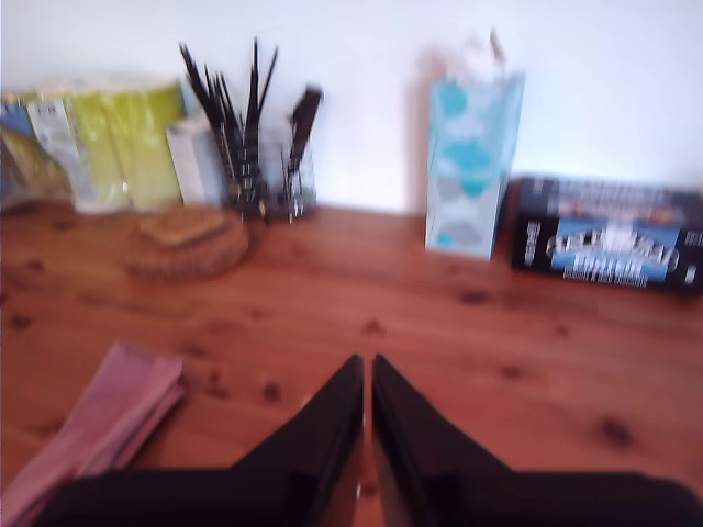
* **closest to lens, the point at x=392, y=477 or the pink sock @ x=104, y=422:** The point at x=392, y=477
* **closest to lens, the point at x=258, y=175 or the point at x=375, y=38:** The point at x=375, y=38
* **closest to lens, the point at x=684, y=154 or the point at x=207, y=186:** The point at x=684, y=154
* **closest to lens, the point at x=263, y=80 or the point at x=681, y=69:** The point at x=681, y=69
* **point-to-point distance the pink sock @ x=104, y=422–the point at x=258, y=175:** 475 millimetres
* **estimated 3D distance, the point at x=681, y=69 to the point at x=392, y=477:** 723 millimetres
